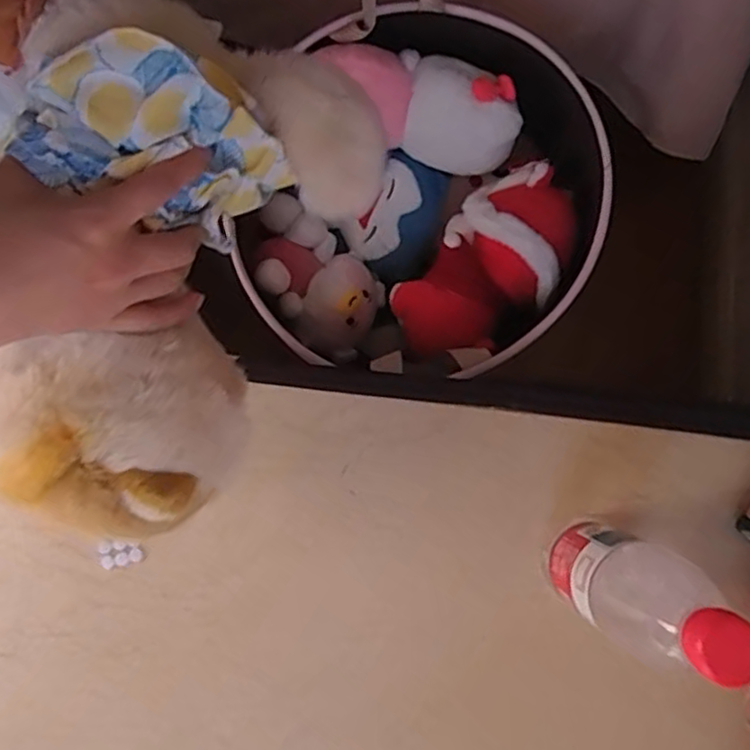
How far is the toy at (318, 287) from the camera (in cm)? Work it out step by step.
Edge pixels: (259, 214), (371, 329)
Real size ~ 16.8 cm
Size in the image = sqrt((371 - 259)**2 + (329 - 214)**2) = 161 px
Focal length ~ 680 px
Depth = focal length * real size / size in the image = 680 * 16.8 / 161 = 71.0 cm
